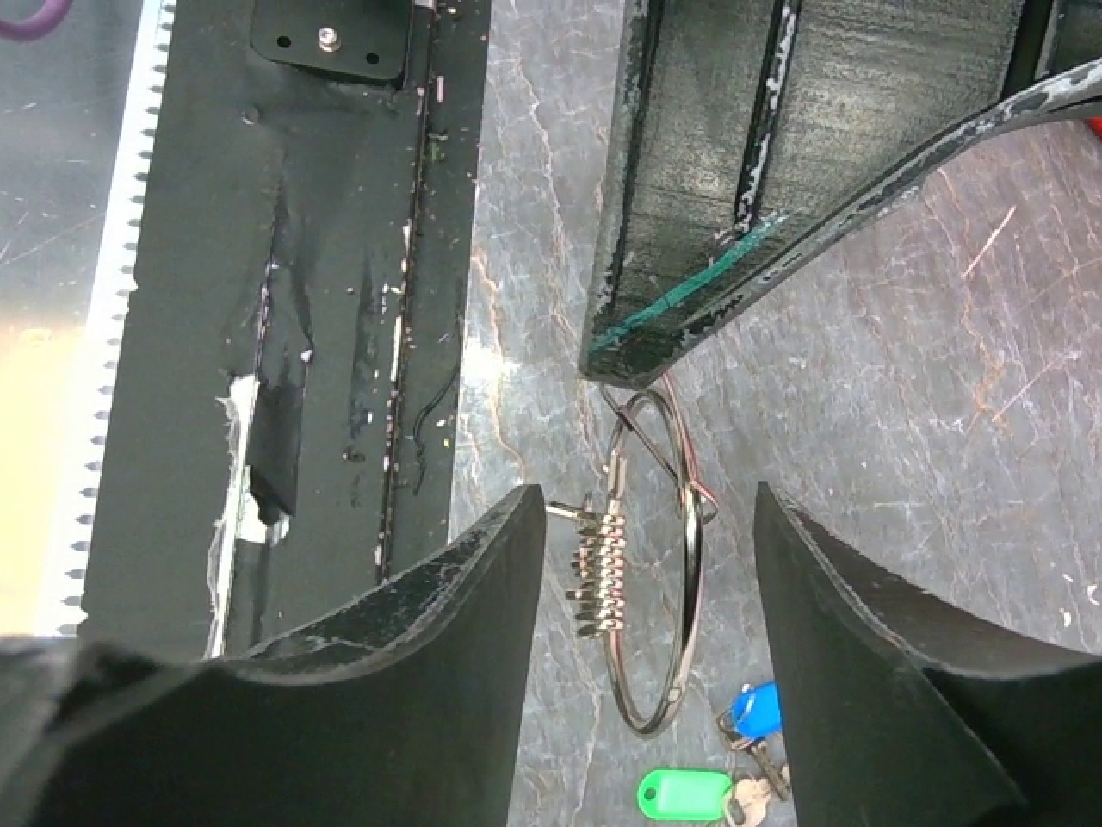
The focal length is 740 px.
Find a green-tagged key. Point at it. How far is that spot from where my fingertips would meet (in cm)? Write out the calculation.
Where the fingertips would meet: pixel (647, 503), depth ≈ 14.9 cm
Green-tagged key: pixel (679, 793), depth ≈ 34.6 cm
Forward = object depth - fingertip depth = 34.6 - 14.9 = 19.7 cm
Right of the fingertips ≈ 1.2 cm
Down from the fingertips ≈ 16.0 cm
Straight-line distance = √(forward² + right² + down²) = √(19.7² + 1.2² + 16.0²) = 25.4 cm
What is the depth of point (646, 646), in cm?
35.9
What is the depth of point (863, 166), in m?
0.12
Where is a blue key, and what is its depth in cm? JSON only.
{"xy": [755, 705], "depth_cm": 36.1}
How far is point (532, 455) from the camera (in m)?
0.36
